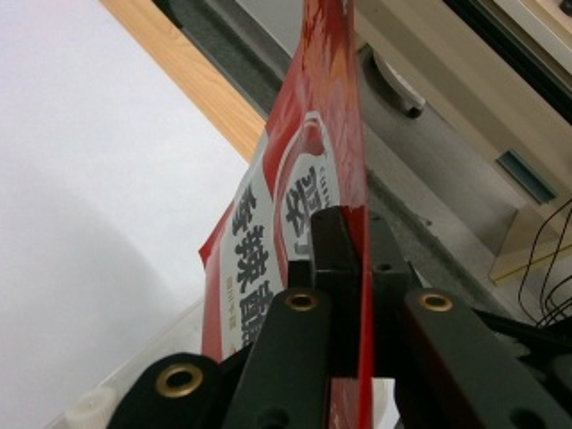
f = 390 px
measured depth of the surface at x=224, y=40	1.542 m
the surface at x=435, y=270 distance from lens	1.361 m
farthest of the surface at x=478, y=188 and the surface at x=301, y=211	the surface at x=478, y=188
distance between the surface at x=149, y=52 and the surface at x=301, y=211	0.435 m
